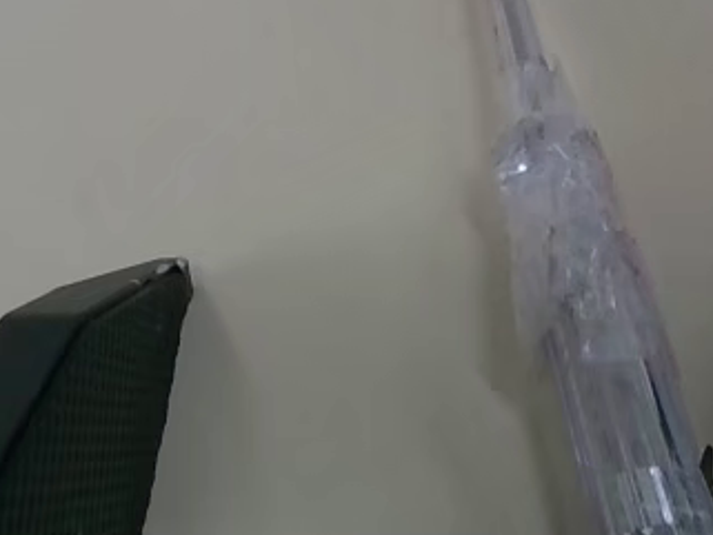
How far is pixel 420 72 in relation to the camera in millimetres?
115

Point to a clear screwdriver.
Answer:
(596, 327)

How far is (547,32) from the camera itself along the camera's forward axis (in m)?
0.116

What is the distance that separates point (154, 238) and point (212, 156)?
13 mm

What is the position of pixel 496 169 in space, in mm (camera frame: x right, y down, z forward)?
(17, -12, 103)

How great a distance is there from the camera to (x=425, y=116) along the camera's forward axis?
0.112 meters

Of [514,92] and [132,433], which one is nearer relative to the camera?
[132,433]

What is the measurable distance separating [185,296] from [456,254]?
3.2cm

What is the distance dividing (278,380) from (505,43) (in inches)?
2.09

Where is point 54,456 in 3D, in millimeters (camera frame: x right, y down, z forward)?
(-23, 14, 69)

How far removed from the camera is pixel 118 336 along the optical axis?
3.14 inches

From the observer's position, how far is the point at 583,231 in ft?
0.293

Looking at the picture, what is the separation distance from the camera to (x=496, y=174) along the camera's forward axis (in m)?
0.104

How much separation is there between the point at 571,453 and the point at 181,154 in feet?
0.198

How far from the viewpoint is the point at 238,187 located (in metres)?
0.109

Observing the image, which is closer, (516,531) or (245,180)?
(516,531)

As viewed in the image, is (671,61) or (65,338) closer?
(65,338)

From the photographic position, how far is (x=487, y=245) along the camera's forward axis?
0.103 metres
